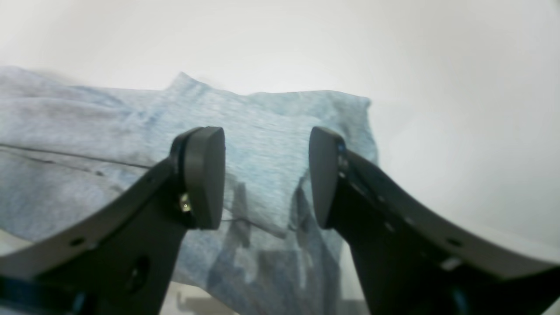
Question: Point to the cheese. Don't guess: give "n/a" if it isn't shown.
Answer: n/a

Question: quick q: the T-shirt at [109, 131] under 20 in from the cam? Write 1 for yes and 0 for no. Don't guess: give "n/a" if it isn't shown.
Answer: 1

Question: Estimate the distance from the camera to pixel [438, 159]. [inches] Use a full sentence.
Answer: The camera depth at pixel [438, 159] is 9.3 in.

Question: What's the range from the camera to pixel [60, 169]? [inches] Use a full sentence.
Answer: The estimated depth of pixel [60, 169] from the camera is 10.2 in.

